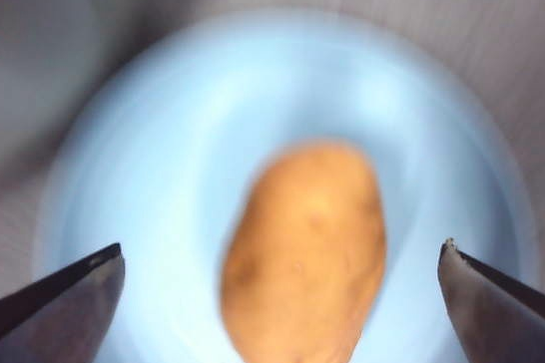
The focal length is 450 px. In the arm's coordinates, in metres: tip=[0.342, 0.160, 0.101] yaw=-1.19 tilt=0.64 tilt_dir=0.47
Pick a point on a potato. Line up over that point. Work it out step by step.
Potato: at (304, 260)
Where the gripper would land: (287, 261)
Error right in the image ≈ 0.005 m
Error up in the image ≈ 0.000 m
Image right, in the arm's axes = (cos(yaw), sin(yaw)) = (cos(-1.19), sin(-1.19)) = (0.372, -0.928)
Image up, in the arm's axes = (-sin(yaw), cos(yaw)) = (0.928, 0.372)
Move = error right · image right + error up · image up = 0.005 · (0.372, -0.928) + 0.000 · (0.928, 0.372) = (0.002, -0.005) m
Target = tip + move = (0.342, 0.160) + (0.002, -0.005) = (0.344, 0.155) m
Distance to move = √(0.002² + (-0.005)²) = 0.005 m
Lined up already (within 0.02 m)? 0.005 < 0.02, so yes
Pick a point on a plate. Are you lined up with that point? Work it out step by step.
Plate: at (155, 181)
Where the gripper would land: (287, 261)
Error right in the image ≈ -0.068 m
Error up in the image ≈ 0.041 m
Image right, in the arm's axes = (cos(yaw), sin(yaw)) = (cos(-1.19), sin(-1.19)) = (0.372, -0.928)
Image up, in the arm's axes = (-sin(yaw), cos(yaw)) = (0.928, 0.372)
Move = error right · image right + error up · image up = -0.068 · (0.372, -0.928) + 0.041 · (0.928, 0.372) = (0.013, 0.078) m
Target = tip + move = (0.342, 0.160) + (0.013, 0.078) = (0.355, 0.238) m
Distance to move = √(0.013² + 0.078²) = 0.079 m
Lined up (within 0.02 m)? 0.079 ≥ 0.02, so no
